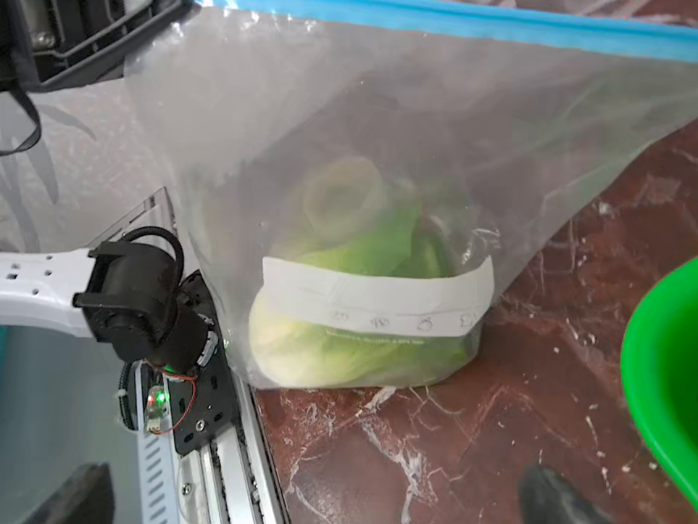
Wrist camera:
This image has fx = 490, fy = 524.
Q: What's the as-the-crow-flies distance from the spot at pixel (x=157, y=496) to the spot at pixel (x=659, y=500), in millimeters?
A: Approximately 398 mm
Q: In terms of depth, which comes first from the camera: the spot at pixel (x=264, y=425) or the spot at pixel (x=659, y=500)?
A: The spot at pixel (x=659, y=500)
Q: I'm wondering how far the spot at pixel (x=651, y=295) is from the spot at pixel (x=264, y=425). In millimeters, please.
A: Approximately 327 mm
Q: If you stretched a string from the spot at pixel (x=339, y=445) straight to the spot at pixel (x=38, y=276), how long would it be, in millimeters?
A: Approximately 291 mm
